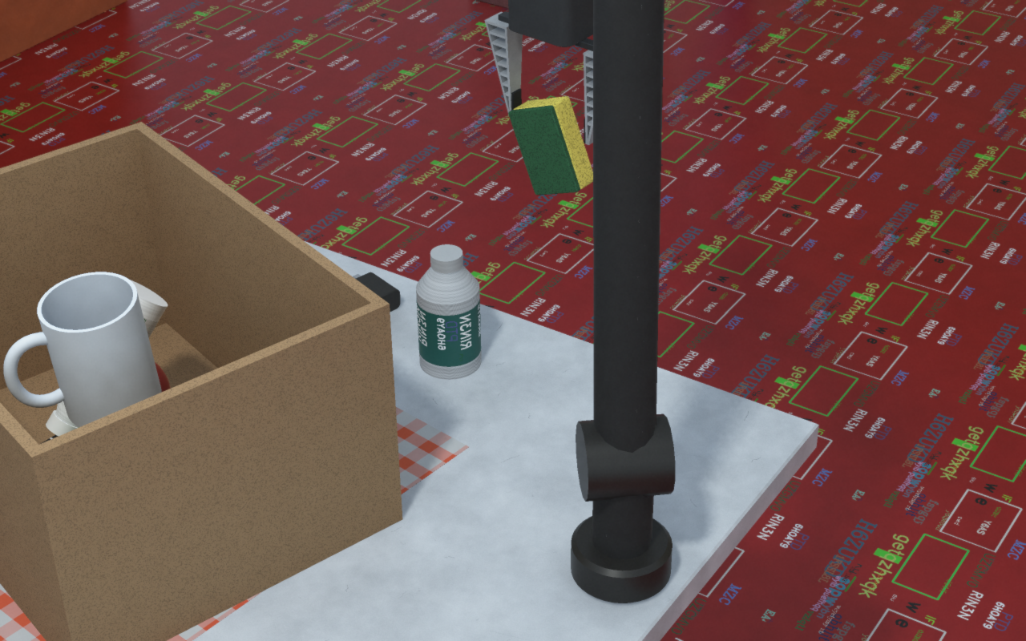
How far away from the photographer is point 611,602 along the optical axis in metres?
1.34

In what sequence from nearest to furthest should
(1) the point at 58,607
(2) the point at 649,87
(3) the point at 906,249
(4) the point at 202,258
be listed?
(2) the point at 649,87
(1) the point at 58,607
(4) the point at 202,258
(3) the point at 906,249

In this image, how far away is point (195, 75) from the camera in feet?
11.71

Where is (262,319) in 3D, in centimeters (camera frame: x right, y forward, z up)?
(-22.1, 148.7, 0.1)

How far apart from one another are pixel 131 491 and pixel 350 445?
0.20 meters

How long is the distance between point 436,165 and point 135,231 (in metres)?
1.66

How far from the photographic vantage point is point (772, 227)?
3029 mm

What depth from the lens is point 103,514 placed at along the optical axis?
1.22m

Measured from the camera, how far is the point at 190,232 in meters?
1.55

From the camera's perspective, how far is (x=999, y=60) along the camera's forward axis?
11.787 feet

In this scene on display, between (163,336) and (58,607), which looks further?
(163,336)

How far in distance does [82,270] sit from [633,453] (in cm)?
60.4

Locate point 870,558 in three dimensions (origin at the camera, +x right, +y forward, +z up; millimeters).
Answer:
(489, 2299, -325)

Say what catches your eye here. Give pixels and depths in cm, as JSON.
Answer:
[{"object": "mug", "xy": [93, 355], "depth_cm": 124.1}, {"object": "sponge", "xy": [551, 146], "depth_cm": 157.3}]

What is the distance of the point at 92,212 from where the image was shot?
1566 mm

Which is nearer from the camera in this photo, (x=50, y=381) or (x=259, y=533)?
(x=259, y=533)

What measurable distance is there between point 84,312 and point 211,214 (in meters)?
0.22

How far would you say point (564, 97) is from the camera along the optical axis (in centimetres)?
156.9
